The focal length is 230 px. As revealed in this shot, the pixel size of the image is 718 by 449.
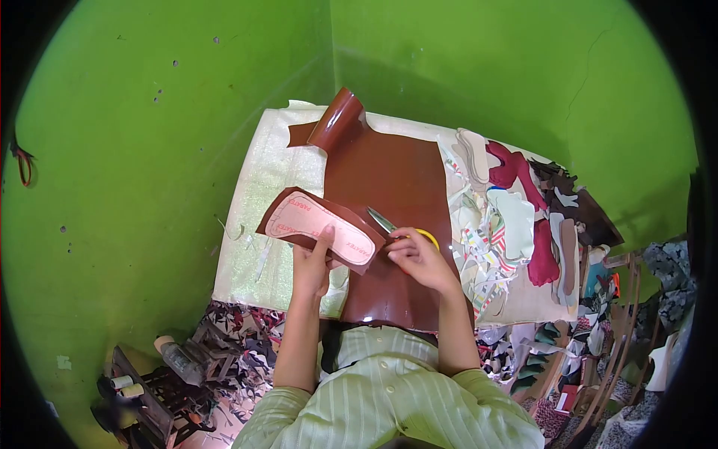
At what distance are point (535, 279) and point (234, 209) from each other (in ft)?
2.952

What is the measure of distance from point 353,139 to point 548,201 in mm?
672

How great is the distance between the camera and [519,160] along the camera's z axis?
637 millimetres

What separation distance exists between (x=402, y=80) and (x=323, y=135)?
2.414ft

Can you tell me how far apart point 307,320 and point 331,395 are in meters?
0.126

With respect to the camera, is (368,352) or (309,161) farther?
(309,161)

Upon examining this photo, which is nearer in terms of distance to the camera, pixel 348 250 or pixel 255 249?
pixel 348 250

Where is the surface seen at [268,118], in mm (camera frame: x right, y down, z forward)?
(-268, -340, 643)

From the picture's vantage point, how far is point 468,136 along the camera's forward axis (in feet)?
2.031

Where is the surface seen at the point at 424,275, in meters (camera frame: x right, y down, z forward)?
(0.113, 0.079, 0.348)

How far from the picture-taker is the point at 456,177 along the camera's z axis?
0.619 m

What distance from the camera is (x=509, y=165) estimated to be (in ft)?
2.043

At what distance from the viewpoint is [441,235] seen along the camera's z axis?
552 millimetres

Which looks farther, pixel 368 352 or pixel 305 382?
pixel 368 352

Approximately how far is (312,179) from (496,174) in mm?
565

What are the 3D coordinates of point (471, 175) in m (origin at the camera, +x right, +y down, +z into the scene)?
(0.351, -0.149, 0.609)

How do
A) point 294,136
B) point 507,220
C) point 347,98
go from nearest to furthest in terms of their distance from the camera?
point 347,98 → point 507,220 → point 294,136

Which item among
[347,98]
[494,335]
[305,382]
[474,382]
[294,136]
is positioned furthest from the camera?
[494,335]

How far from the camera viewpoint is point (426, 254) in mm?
357

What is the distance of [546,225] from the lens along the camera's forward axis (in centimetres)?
55.5

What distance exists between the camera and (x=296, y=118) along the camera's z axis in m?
0.654

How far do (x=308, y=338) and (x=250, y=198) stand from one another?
1.358ft

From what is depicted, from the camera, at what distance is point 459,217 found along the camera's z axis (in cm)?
58.2
